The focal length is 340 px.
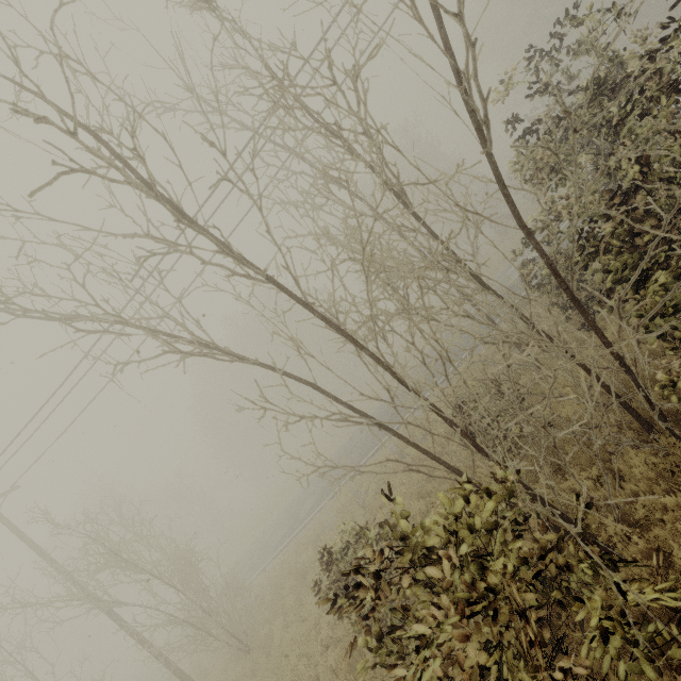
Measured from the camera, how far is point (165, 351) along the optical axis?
625 cm

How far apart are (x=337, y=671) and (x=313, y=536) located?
7214 millimetres

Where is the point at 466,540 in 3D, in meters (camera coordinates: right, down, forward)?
(1.20, 1.90, 3.25)

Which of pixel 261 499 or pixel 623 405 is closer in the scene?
pixel 623 405

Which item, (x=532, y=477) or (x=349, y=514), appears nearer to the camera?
(x=532, y=477)

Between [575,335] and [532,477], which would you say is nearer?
[532,477]

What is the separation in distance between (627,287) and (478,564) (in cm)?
391

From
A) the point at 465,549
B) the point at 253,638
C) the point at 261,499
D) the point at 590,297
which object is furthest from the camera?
the point at 261,499

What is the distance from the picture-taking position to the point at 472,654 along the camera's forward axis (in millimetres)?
2564

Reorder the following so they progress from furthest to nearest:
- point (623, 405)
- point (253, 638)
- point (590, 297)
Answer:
point (253, 638), point (590, 297), point (623, 405)

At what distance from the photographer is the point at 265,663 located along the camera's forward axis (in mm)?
10797

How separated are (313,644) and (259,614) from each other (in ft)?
19.7

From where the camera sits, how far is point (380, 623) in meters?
6.68

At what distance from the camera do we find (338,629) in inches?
336

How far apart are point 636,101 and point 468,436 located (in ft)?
16.2

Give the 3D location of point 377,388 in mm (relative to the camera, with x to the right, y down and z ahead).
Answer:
(3128, 4126, 29016)

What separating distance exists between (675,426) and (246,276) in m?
7.50

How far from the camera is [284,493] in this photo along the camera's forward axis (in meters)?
29.9

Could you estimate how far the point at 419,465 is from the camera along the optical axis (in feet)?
19.5

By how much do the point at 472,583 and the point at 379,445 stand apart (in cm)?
1548

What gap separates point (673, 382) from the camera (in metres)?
5.27
